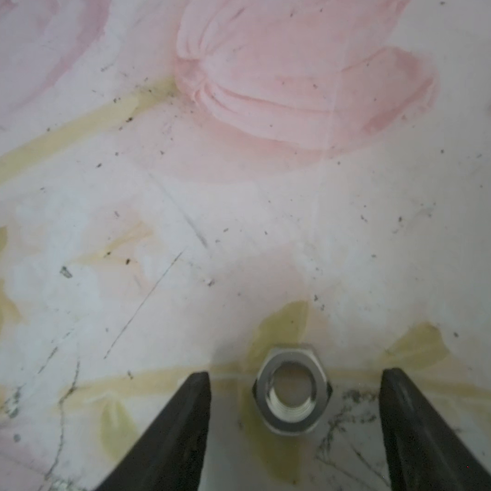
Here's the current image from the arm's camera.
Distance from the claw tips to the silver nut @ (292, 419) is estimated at 0.7 cm.
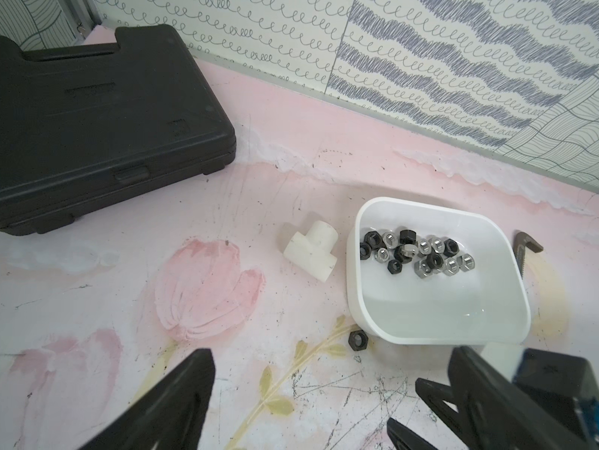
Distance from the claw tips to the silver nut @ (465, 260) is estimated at 37.0 cm.
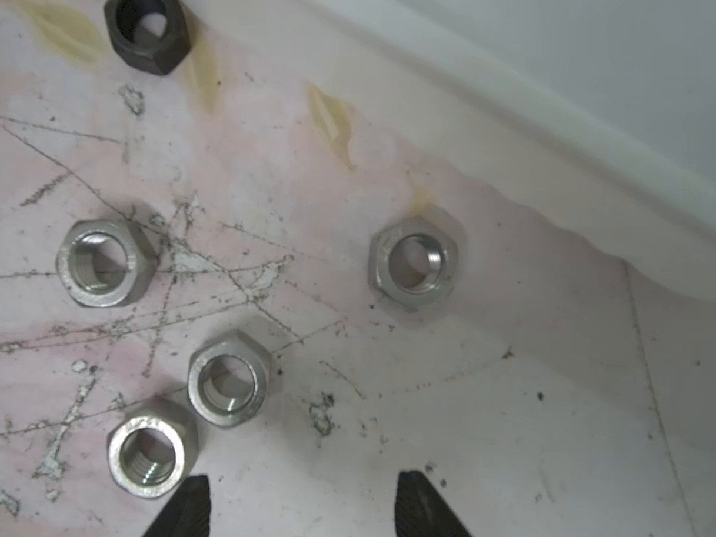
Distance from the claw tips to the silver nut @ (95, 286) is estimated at 8.1 cm.
